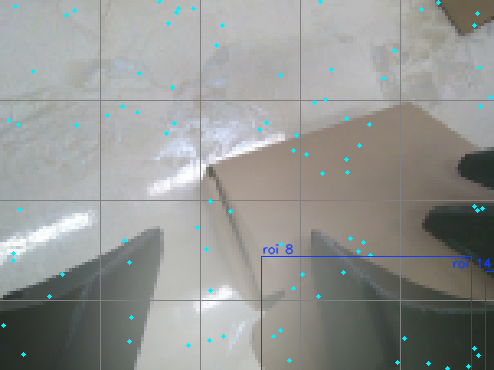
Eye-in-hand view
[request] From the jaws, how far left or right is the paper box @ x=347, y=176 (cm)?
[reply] right by 6.7cm
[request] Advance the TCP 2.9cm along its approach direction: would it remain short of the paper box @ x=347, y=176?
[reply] yes
